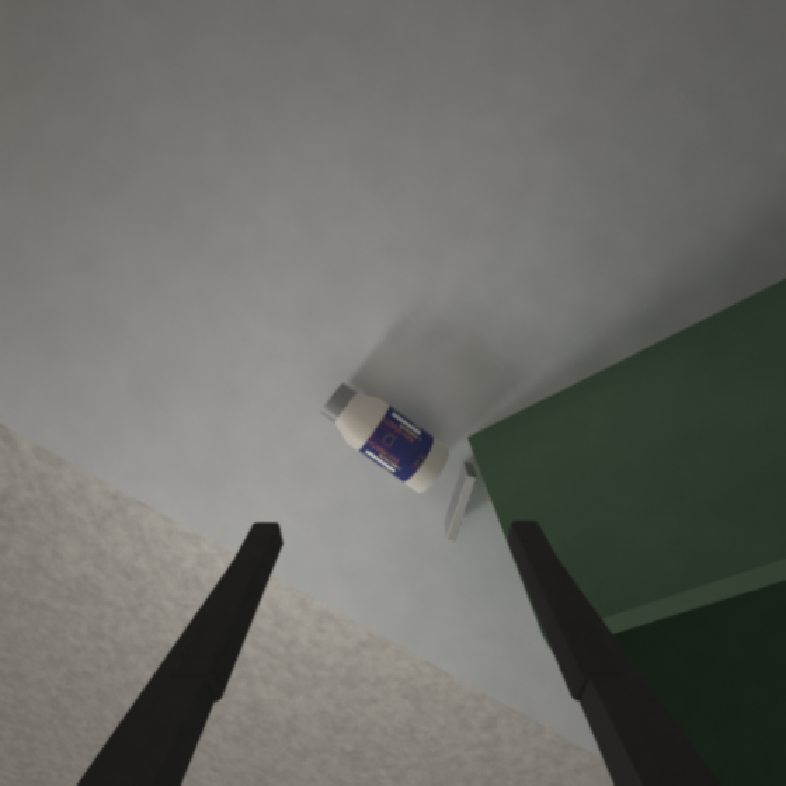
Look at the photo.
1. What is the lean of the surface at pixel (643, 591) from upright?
0°
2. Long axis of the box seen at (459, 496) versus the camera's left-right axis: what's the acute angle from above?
77°
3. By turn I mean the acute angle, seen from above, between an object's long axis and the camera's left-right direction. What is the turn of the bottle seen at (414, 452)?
35°
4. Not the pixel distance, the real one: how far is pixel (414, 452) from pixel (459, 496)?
61mm
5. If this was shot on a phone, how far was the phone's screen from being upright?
75°
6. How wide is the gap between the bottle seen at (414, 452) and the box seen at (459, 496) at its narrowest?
24mm
